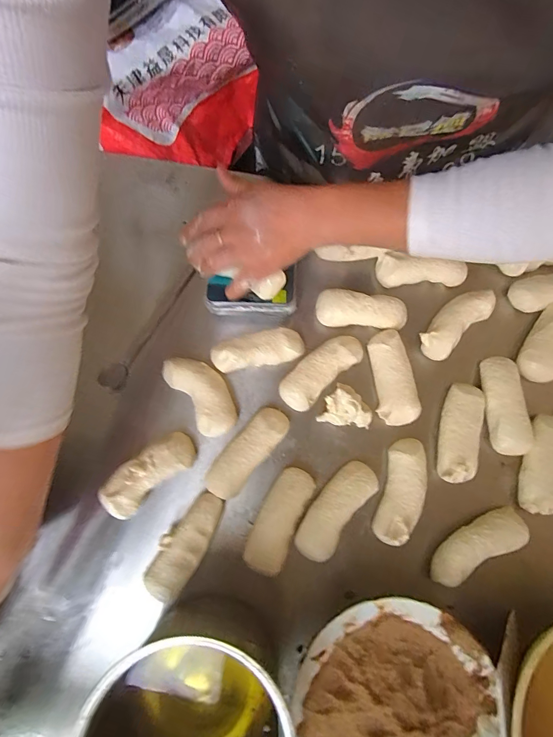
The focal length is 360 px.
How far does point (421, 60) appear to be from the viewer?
0.182 m

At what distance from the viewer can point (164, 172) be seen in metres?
0.535

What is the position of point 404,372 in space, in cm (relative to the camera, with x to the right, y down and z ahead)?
(14.4, 0.5, 40.0)

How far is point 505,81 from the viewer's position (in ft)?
0.590

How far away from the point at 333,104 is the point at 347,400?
0.259 meters

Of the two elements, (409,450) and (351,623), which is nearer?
(351,623)

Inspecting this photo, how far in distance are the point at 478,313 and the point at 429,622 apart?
333 mm

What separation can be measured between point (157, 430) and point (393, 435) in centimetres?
37.0

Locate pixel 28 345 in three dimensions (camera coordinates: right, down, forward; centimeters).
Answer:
(-17.4, -1.6, 24.9)

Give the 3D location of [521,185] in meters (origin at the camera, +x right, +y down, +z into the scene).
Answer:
(0.171, -0.128, 0.248)

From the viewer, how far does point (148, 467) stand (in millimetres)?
377

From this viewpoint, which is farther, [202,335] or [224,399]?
[202,335]

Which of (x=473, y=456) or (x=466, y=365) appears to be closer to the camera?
(x=473, y=456)

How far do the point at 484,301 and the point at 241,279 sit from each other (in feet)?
0.959

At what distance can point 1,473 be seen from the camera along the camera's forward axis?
28.0cm

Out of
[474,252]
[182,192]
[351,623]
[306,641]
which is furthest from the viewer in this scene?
[182,192]

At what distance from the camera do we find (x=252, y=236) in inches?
12.84

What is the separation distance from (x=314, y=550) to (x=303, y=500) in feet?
0.164

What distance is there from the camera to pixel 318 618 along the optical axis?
39.9 centimetres

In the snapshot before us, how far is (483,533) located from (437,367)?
0.642 ft

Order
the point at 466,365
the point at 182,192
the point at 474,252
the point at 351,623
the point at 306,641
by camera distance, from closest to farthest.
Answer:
1. the point at 474,252
2. the point at 351,623
3. the point at 306,641
4. the point at 466,365
5. the point at 182,192

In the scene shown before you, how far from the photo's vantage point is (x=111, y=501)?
0.360 meters

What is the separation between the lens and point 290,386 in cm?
40.3
